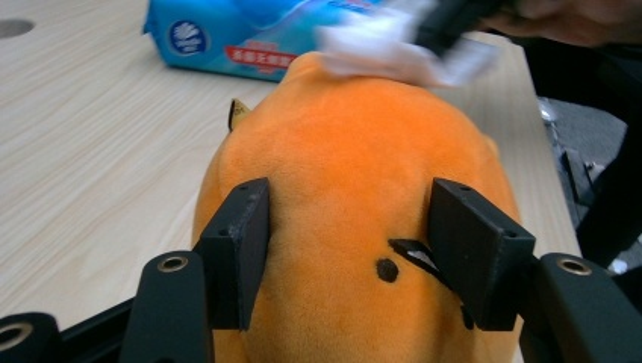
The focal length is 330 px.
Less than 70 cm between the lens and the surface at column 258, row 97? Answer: yep
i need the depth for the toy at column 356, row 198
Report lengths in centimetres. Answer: 9.3 cm
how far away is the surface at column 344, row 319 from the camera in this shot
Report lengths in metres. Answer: 0.081 m
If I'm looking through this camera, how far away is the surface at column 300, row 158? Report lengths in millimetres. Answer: 96 mm
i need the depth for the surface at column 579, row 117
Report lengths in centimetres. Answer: 150.5 cm
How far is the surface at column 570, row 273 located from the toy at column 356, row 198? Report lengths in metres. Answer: 0.050 m
